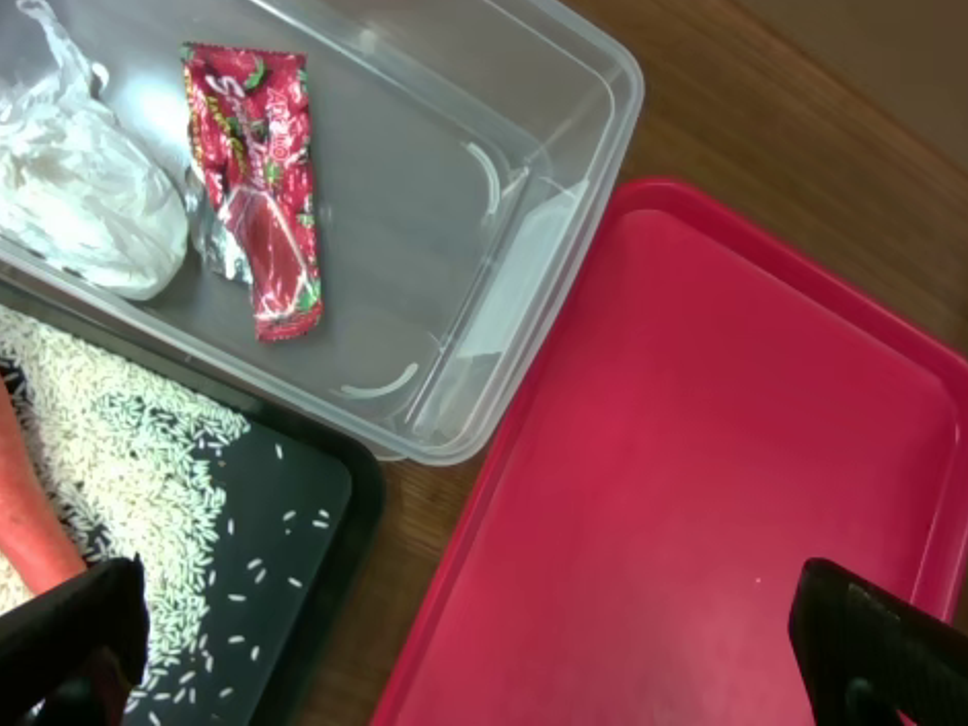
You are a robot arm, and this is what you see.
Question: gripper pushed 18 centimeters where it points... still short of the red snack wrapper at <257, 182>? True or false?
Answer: True.

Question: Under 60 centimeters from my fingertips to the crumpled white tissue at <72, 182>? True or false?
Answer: True.

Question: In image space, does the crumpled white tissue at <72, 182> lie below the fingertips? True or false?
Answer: False.

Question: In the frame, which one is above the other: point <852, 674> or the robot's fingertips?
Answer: The robot's fingertips.

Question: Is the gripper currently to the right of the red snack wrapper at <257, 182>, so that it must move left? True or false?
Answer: True.

